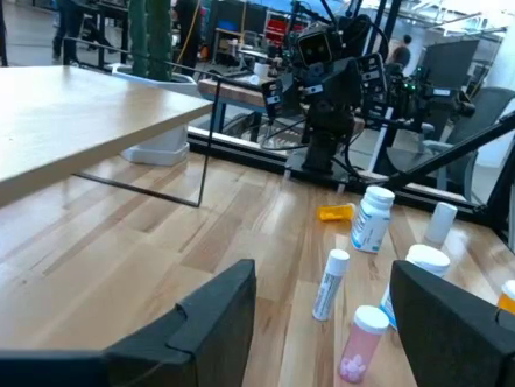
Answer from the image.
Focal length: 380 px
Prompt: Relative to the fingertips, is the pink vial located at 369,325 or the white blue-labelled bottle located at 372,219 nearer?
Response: the pink vial

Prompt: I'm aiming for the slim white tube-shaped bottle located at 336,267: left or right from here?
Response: right

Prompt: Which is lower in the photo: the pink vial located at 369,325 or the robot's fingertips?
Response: the pink vial located at 369,325

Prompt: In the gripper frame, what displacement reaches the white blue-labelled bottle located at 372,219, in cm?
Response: right 9.1 cm, down 12.7 cm, forward 38.0 cm

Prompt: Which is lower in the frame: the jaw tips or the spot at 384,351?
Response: the spot at 384,351

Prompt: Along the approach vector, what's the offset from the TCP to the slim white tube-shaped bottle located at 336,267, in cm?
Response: 21.1 cm

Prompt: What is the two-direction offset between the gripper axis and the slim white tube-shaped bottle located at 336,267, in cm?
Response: right 2.5 cm, down 10.9 cm

